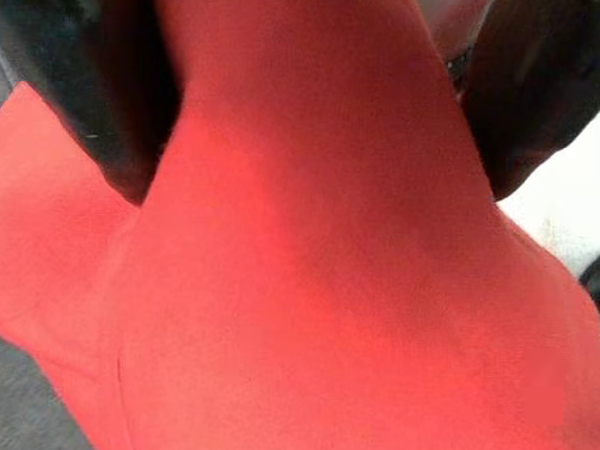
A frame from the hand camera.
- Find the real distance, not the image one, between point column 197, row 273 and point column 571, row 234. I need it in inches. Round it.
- It comes to 24 inches.
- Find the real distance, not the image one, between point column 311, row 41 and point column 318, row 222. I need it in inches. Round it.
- It comes to 1 inch.
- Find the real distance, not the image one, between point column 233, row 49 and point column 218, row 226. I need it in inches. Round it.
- It comes to 1 inch.
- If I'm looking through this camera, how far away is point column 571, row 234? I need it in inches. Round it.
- Roughly 23 inches.
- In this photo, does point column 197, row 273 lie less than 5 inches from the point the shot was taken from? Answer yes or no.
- Yes.
